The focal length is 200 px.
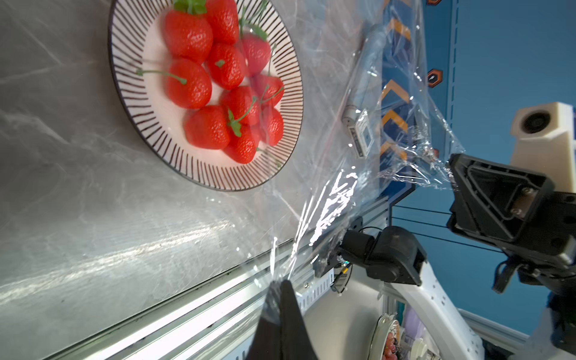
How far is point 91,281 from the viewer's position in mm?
159

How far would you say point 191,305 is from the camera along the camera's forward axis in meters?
0.217

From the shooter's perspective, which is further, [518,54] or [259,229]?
[518,54]

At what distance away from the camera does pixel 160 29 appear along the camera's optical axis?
0.550 feet

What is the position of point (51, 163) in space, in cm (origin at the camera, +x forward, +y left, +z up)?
(14.1, 16.2, 0.9)

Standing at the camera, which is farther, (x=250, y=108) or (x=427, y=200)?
(x=427, y=200)

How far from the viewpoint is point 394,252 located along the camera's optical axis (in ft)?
1.111

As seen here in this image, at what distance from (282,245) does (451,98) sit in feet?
1.883

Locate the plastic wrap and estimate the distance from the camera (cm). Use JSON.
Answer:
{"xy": [340, 193], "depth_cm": 43.0}

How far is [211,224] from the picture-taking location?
8.99 inches

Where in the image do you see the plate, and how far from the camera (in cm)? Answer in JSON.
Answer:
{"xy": [131, 103], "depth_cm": 14.4}

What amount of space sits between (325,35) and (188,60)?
28.9 cm

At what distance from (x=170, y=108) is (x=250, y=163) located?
0.092 m

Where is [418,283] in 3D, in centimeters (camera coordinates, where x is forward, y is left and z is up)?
(32.8, -22.4, -16.3)

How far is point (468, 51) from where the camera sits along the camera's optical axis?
0.497m

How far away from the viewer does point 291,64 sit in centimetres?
25.3

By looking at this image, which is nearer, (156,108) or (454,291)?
(156,108)

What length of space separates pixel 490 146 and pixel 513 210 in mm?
432

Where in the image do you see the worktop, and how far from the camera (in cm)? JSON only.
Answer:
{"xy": [63, 156], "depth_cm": 14.5}

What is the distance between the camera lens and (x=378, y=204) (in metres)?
0.599
